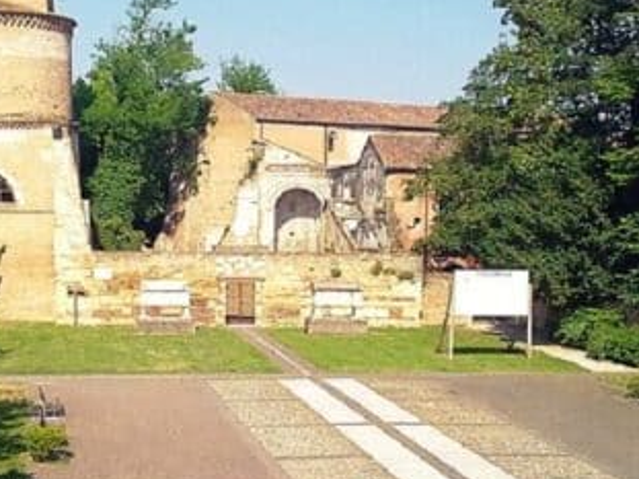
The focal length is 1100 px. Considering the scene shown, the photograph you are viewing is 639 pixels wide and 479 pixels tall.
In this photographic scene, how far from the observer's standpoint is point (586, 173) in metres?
32.2

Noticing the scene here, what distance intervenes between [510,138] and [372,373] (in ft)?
32.8

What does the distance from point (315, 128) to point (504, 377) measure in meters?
23.7

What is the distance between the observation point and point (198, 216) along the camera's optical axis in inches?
1876

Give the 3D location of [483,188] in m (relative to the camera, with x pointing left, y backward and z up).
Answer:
(-5.00, -34.41, 1.58)

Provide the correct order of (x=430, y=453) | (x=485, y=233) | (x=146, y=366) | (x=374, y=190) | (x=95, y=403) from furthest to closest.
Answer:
(x=374, y=190) > (x=485, y=233) > (x=146, y=366) > (x=95, y=403) > (x=430, y=453)

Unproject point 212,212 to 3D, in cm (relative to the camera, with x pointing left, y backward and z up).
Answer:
(465, -4754, 116)

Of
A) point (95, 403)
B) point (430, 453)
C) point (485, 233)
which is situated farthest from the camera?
point (485, 233)

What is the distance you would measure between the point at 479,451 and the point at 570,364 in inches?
447

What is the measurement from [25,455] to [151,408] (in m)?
4.83

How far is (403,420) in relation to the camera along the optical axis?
885 inches

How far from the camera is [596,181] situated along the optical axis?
1261 inches

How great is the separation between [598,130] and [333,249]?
1417cm

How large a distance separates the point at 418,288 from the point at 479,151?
215 inches

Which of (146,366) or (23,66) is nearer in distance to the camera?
(146,366)

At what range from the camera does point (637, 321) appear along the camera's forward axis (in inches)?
1239

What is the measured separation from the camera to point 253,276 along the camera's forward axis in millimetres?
36750

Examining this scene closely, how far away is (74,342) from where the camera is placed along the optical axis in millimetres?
31790

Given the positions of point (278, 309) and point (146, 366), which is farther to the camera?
point (278, 309)

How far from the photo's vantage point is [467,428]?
72.0 feet

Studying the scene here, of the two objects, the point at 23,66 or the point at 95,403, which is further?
the point at 23,66

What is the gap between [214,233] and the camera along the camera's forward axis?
47.4 m

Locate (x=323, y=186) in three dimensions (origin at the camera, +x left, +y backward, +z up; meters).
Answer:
(-0.15, -48.64, 2.35)
